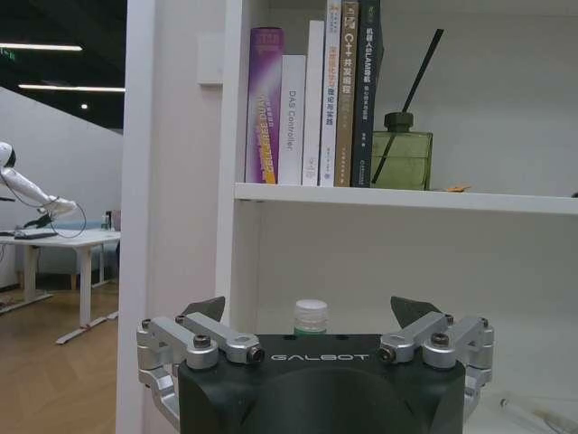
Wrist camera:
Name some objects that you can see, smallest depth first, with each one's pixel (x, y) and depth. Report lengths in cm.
1. clear plastic object: [311, 316], 42.4 cm
2. black book: [370, 50], 43.8 cm
3. brown book: [349, 29], 43.9 cm
4. white book: [333, 14], 43.9 cm
5. white book: [314, 70], 44.3 cm
6. purple book: [266, 44], 45.1 cm
7. white book: [292, 108], 45.2 cm
8. green glass diffuser bottle: [401, 156], 50.0 cm
9. black reed stick: [439, 33], 51.6 cm
10. white desk: [83, 243], 258.6 cm

